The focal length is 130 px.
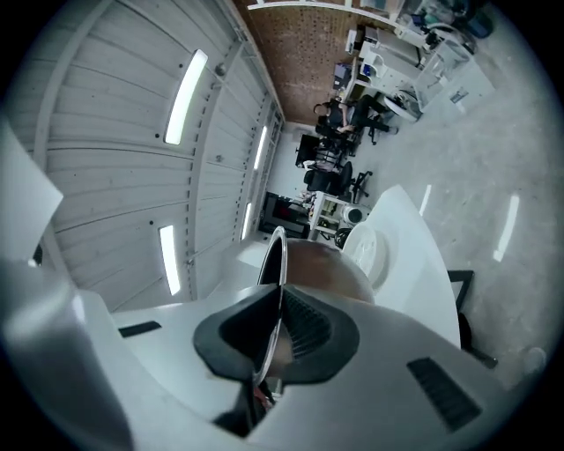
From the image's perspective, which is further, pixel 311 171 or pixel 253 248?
pixel 253 248

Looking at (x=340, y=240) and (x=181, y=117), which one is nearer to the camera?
(x=181, y=117)

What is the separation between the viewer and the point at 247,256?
399.0 centimetres

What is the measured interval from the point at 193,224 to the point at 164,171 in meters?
1.045

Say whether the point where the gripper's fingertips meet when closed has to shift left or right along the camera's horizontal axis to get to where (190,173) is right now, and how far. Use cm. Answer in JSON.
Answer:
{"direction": "left", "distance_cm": 152.1}

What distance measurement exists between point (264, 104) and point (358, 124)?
3.065 meters

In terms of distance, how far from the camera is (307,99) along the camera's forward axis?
289.5cm

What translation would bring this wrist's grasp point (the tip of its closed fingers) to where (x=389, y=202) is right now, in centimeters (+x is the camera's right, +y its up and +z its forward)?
(34.5, 11.1, 23.9)

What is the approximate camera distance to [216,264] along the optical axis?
3.652 m

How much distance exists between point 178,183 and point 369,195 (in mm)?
3044

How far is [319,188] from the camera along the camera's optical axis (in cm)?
241.8

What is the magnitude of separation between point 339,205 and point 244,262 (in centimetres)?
314.2

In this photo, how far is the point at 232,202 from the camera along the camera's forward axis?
3.612 metres

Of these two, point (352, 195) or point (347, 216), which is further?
point (352, 195)

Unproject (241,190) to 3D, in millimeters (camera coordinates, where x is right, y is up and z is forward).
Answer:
(-1229, 913, 3896)

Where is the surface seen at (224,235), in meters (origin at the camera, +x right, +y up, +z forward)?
(-1.669, -0.436, 3.693)

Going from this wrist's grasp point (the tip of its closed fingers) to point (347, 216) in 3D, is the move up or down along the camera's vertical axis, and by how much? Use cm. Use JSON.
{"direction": "up", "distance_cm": 11.4}

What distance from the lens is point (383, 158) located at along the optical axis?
1633 mm

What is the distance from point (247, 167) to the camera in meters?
3.770

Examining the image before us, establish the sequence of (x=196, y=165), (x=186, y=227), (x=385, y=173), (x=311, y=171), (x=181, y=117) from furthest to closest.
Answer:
(x=311, y=171)
(x=186, y=227)
(x=196, y=165)
(x=385, y=173)
(x=181, y=117)

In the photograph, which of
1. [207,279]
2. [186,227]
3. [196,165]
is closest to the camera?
[196,165]

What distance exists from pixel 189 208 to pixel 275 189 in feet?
10.894

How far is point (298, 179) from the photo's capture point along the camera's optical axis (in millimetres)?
4681

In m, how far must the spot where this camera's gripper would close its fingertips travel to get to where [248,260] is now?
4.042

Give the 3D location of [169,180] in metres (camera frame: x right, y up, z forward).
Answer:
(-1.636, 0.594, 1.566)

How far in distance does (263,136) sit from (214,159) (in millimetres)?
1593

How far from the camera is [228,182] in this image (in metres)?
3.151
